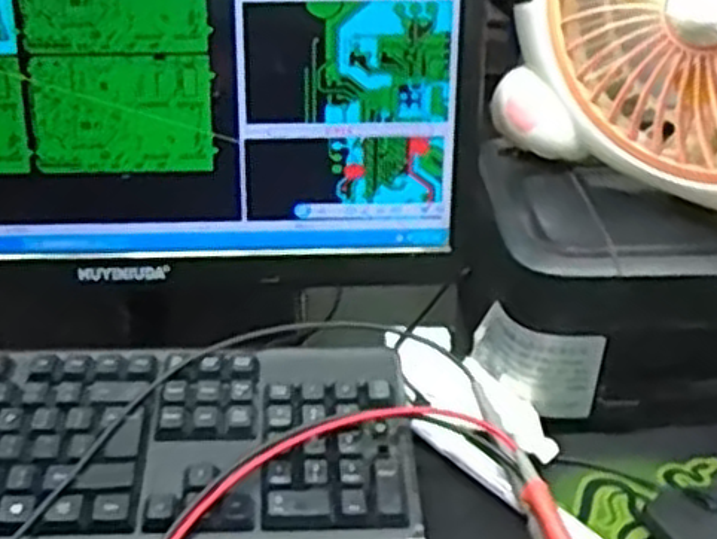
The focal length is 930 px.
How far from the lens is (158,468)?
0.496 meters

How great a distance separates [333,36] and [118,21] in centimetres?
12.0

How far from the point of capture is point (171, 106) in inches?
20.72

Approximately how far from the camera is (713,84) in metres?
0.499

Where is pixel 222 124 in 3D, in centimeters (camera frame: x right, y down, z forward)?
(-7.9, -8.5, 53.3)

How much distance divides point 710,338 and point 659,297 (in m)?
0.044

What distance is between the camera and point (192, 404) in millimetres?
526

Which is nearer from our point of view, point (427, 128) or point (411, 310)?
point (427, 128)

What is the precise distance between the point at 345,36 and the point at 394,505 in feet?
0.833

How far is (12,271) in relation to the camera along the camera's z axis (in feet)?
1.887

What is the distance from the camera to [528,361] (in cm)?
55.0

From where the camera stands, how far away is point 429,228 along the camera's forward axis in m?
0.572

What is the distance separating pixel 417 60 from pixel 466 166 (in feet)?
0.240

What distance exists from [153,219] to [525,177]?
0.230m

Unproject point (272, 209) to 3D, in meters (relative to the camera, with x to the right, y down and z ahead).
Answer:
(-0.052, -0.037, 0.560)

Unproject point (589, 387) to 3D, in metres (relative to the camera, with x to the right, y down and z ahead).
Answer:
(0.132, 0.066, 0.551)

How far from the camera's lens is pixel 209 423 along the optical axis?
1.694 ft

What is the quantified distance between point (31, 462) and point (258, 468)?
4.62 inches

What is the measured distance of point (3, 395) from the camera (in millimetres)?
520
